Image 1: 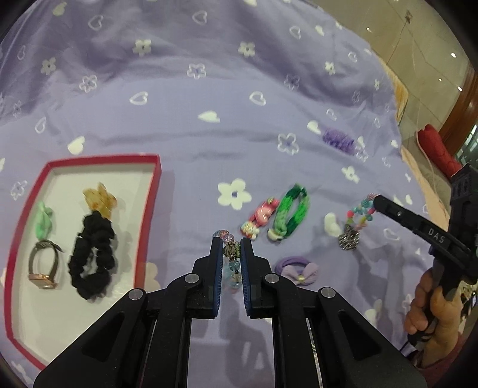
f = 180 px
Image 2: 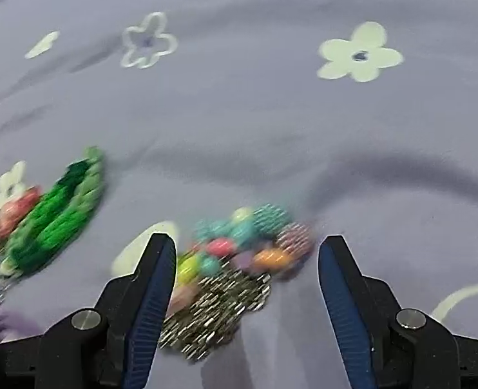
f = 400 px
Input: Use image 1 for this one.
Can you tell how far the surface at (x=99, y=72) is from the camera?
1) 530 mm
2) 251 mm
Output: 2
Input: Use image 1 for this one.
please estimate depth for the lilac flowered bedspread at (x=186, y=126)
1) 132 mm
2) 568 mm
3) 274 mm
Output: 3
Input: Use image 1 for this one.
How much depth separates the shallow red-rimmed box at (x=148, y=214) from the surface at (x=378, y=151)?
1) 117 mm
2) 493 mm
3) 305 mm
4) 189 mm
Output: 3
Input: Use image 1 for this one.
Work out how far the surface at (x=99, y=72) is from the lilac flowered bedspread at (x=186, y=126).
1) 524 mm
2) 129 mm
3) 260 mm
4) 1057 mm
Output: 3
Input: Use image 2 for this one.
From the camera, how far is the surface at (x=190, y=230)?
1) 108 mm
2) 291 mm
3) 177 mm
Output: 3
